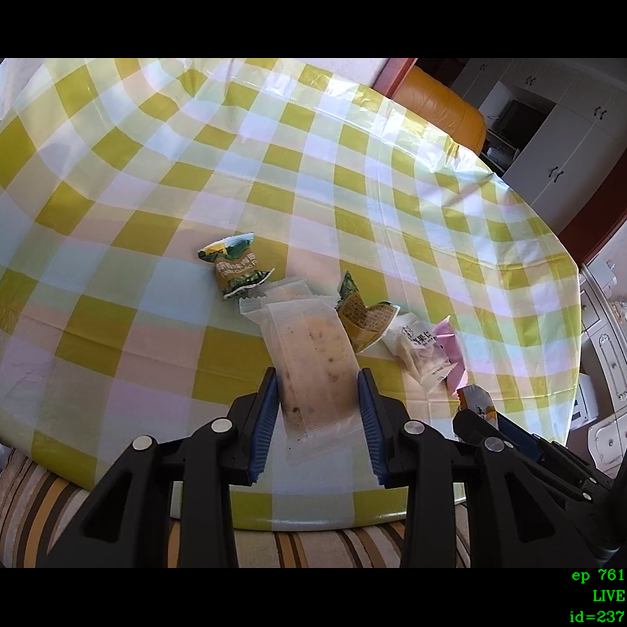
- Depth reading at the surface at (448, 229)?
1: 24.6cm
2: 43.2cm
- 2: 43.2cm
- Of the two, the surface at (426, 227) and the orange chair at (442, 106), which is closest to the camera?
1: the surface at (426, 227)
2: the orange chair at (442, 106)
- 1: the surface at (426, 227)
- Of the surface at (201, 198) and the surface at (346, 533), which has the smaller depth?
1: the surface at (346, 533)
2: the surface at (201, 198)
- 1: the surface at (346, 533)
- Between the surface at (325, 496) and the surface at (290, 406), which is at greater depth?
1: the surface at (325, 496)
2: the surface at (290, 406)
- 1: the surface at (325, 496)
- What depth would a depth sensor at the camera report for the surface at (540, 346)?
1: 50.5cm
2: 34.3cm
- 2: 34.3cm
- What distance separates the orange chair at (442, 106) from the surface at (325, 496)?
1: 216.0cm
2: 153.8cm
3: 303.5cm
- 2: 153.8cm
